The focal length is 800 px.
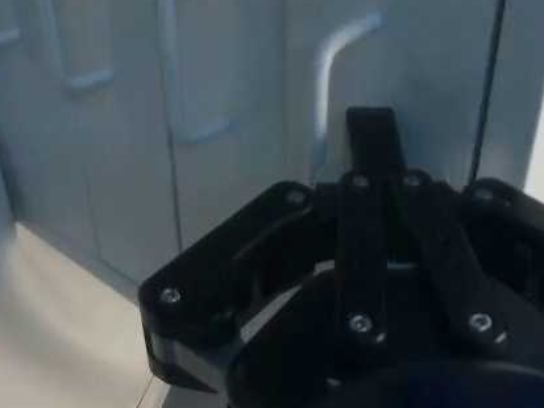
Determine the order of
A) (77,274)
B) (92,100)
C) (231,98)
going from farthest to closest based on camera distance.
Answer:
(77,274) > (92,100) > (231,98)

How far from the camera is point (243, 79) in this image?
11.87 inches

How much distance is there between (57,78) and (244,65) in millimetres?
146

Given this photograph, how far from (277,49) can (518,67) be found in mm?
91

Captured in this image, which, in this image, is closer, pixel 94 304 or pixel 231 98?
pixel 231 98

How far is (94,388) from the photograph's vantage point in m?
0.631

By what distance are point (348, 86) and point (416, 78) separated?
0.027 meters

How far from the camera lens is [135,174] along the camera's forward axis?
395 millimetres

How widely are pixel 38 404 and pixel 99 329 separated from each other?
0.071m

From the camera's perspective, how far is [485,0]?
0.711 feet

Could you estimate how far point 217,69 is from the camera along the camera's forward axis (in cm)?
30.9

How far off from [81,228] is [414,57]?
0.281 meters

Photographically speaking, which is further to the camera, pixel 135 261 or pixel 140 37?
pixel 135 261

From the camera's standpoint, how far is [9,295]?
533mm

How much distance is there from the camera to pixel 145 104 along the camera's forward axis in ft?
1.178

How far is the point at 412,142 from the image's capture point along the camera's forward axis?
0.824 ft

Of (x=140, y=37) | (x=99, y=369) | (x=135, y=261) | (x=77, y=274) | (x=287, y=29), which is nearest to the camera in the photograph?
(x=287, y=29)

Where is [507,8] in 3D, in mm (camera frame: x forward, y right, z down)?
(213, 61, -50)

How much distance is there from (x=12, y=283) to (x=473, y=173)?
1.236ft

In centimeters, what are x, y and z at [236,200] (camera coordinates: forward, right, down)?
(34.0, -1.5, -0.1)

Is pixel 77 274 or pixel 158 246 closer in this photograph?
pixel 158 246

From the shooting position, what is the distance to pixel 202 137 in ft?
1.098

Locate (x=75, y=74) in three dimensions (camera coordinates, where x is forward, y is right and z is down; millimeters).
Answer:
(391, -94, -62)
